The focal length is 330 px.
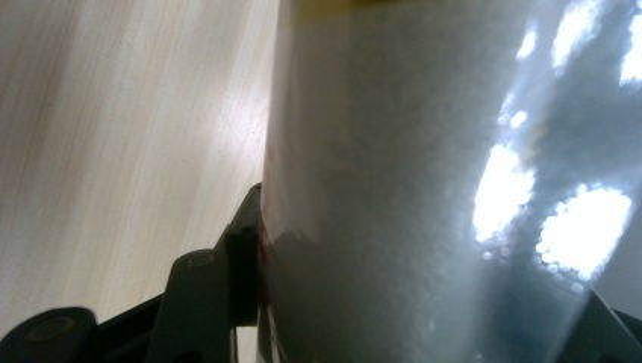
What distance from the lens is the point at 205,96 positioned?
21.8 cm

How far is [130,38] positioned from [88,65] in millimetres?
25

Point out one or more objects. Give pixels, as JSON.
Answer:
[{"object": "bag", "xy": [423, 152]}]

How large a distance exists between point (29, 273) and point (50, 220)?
25mm

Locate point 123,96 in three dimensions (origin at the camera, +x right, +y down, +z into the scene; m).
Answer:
(-0.099, -0.043, 0.164)

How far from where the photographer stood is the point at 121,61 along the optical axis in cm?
15.8

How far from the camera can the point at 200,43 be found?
200 mm

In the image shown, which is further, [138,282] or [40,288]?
[138,282]

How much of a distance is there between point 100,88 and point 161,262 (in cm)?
12.5

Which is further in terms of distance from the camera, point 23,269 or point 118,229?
point 118,229

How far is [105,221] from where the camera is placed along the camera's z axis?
176 mm

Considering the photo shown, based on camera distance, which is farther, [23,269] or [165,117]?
[165,117]

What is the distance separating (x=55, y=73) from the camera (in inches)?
5.25

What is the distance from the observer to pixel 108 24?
14.7 centimetres

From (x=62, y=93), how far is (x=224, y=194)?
0.466ft

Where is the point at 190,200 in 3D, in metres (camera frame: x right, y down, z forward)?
(-0.092, 0.014, 0.233)

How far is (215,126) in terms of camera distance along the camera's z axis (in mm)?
237

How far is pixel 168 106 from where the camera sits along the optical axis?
0.630 ft
